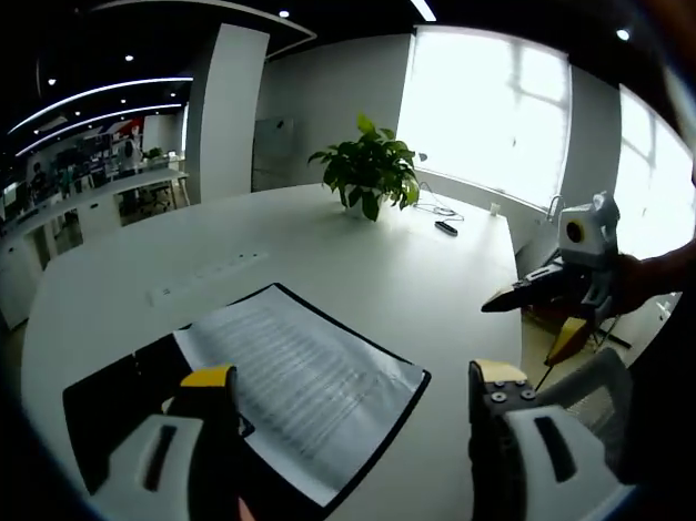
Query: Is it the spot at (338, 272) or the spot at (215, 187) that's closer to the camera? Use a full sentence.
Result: Between the spot at (338, 272) and the spot at (215, 187), the lens is nearest to the spot at (338, 272).
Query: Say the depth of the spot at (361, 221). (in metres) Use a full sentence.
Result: The spot at (361, 221) appears at a camera distance of 0.84 meters.
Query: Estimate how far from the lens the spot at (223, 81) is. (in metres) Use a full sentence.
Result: The spot at (223, 81) appears at a camera distance of 1.76 meters.
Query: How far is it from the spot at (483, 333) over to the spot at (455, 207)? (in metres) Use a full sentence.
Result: From the spot at (483, 333) to the spot at (455, 207) it is 1.22 meters.
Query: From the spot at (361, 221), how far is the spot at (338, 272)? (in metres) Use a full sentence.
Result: The direct distance between the spot at (361, 221) and the spot at (338, 272) works out to 0.38 meters.
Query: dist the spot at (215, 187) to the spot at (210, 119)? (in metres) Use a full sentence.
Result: The distance from the spot at (215, 187) to the spot at (210, 119) is 0.85 meters.
